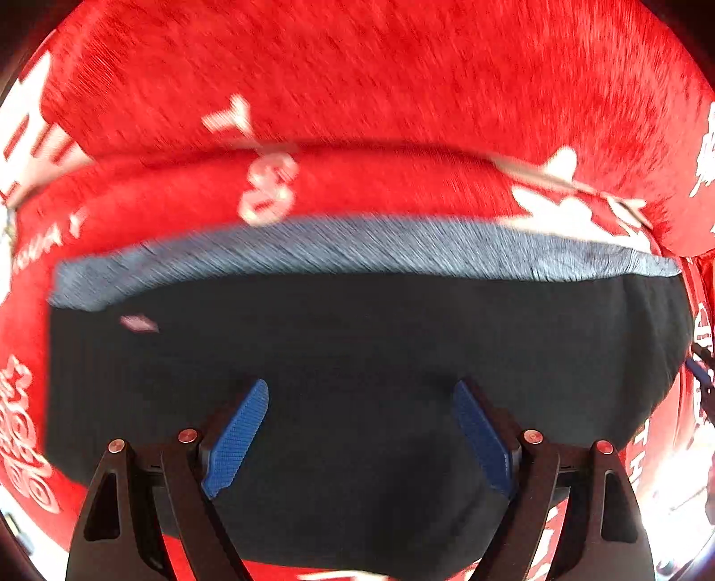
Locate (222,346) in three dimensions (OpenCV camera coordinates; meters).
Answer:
(-0.072, 0.023, 0.133)

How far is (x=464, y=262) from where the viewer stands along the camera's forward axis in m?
0.159

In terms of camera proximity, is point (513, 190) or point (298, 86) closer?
point (298, 86)

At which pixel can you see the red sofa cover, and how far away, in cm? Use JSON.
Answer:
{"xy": [358, 90], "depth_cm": 12.8}

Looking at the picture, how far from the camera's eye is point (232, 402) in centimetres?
9.6

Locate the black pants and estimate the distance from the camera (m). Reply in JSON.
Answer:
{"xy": [358, 358], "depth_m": 0.139}

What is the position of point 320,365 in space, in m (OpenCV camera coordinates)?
(-0.019, 0.031, 0.136)

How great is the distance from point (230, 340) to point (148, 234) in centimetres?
12.3

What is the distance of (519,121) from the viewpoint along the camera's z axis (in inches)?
5.48

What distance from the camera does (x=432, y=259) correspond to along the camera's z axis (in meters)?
0.156

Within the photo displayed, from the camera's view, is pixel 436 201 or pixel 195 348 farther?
pixel 436 201

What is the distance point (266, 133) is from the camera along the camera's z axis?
15.5 centimetres

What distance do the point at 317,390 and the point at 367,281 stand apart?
0.063 m

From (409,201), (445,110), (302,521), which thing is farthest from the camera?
(409,201)

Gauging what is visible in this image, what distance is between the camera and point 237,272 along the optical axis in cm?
14.3

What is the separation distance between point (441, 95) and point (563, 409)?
218mm

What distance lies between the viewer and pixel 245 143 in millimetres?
164

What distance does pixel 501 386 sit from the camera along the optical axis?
0.141m

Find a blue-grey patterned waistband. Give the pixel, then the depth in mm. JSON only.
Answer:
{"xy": [358, 246], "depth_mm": 152}

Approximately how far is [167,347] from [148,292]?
39 millimetres
